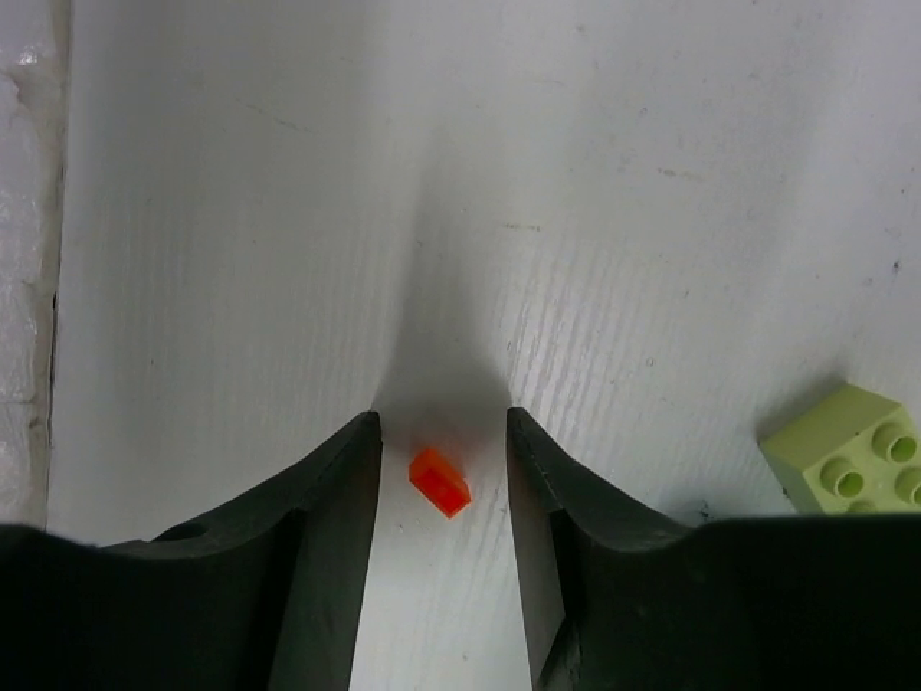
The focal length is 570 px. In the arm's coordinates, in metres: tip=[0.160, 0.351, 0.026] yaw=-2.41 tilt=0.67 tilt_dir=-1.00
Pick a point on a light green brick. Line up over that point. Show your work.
Light green brick: at (849, 459)
Where the gripper would land: (442, 417)
Error right in the image ≈ 0.105 m
Error up in the image ≈ -0.011 m
Image right, in the arm's axes = (cos(yaw), sin(yaw)) = (cos(-2.41), sin(-2.41)) = (-0.744, -0.668)
Image up, in the arm's axes = (-sin(yaw), cos(yaw)) = (0.668, -0.744)
Move = error right × image right + error up × image up = 0.105 × (-0.744, -0.668) + (-0.011) × (0.668, -0.744) = (-0.085, -0.062) m
New position = tip + move = (0.160, 0.351) + (-0.085, -0.062) = (0.075, 0.289) m
Distance to move = √((-0.085)² + (-0.062)²) = 0.105 m
Already lined up (within 0.02 m)? 0.105 ≥ 0.02, so no
